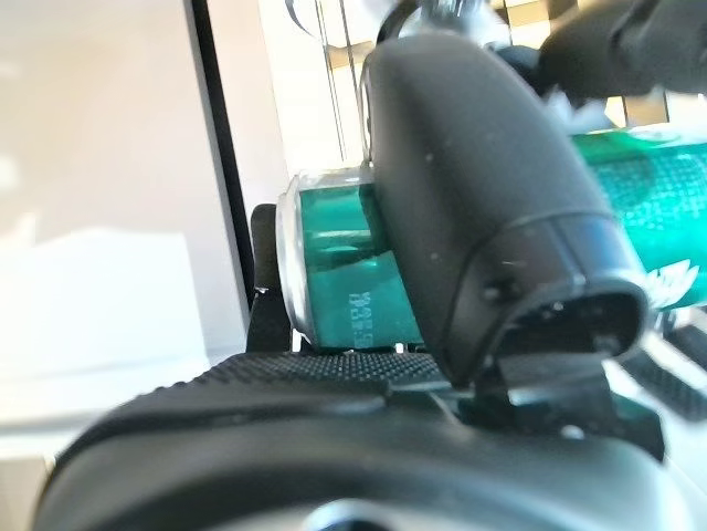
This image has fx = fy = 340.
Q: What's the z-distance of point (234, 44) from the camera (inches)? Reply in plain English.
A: It's about 9.9 inches away.
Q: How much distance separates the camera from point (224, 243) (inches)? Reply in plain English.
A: It's 10.9 inches away.
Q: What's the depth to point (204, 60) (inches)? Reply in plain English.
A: Close to 10.3 inches.
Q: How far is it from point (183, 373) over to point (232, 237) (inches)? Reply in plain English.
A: It comes to 4.9 inches.
